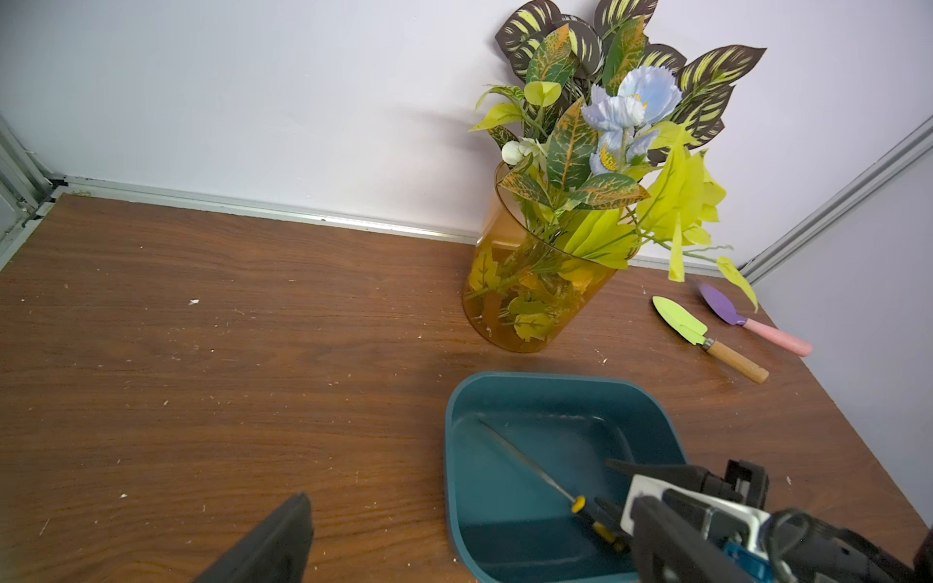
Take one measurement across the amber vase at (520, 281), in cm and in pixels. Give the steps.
Physical size ≈ 14.1 cm
Edge pixels: (475, 249), (572, 319)
Size in the image = √((572 − 475)² + (319 − 249)²) = 120 px
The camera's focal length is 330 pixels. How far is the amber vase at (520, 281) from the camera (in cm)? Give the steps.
Depth = focal length × physical size / size in the image = 330 × 14.1 / 120 = 38.8 cm
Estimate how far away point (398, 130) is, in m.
0.410
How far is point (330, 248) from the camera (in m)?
0.445
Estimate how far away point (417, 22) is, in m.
0.334
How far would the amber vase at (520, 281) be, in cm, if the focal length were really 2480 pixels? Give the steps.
Depth = focal length × physical size / size in the image = 2480 × 14.1 / 120 = 291.4 cm
